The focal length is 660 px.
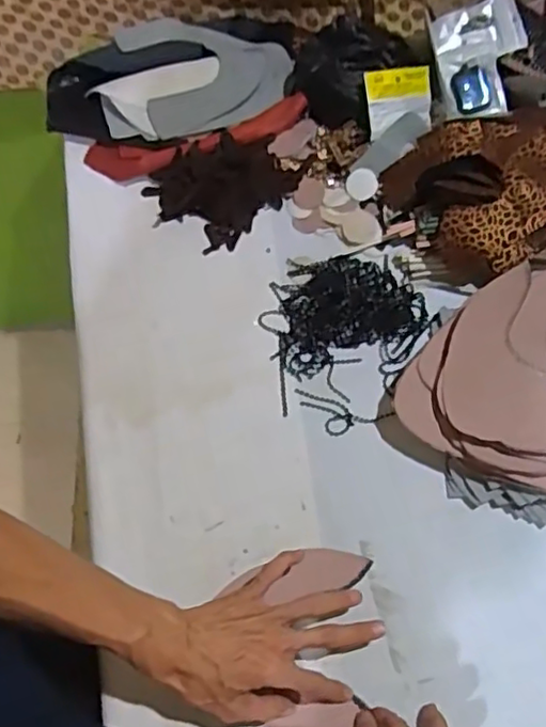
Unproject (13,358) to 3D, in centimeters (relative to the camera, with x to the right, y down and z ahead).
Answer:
(-60.4, -0.9, 158.1)

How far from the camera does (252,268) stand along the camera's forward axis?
0.752m

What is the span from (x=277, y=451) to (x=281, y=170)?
1.100 ft

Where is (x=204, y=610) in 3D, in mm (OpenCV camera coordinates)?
(-56, 201, 525)

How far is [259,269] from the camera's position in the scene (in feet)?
2.465

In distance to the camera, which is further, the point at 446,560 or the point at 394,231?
the point at 394,231

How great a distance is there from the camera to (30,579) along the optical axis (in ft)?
1.305

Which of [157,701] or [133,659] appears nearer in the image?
[133,659]

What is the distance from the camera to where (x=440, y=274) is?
0.720 m

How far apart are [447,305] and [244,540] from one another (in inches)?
13.03

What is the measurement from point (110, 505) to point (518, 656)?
1.338 ft

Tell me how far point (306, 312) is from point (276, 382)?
8.4cm

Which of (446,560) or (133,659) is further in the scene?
(446,560)

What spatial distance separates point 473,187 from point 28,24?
2.057ft

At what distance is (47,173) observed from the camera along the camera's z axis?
120.7 cm

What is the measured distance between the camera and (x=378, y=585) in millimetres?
599

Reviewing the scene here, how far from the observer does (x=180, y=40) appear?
84.7 centimetres

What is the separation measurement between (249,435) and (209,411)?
47mm

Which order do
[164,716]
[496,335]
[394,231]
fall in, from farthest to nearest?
[394,231]
[496,335]
[164,716]

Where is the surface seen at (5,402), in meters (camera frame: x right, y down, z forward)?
(-0.601, 0.092, 1.522)

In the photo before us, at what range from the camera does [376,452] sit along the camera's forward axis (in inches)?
25.74

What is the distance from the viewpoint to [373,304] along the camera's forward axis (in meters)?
0.712

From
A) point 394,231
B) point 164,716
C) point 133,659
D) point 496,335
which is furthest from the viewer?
point 394,231
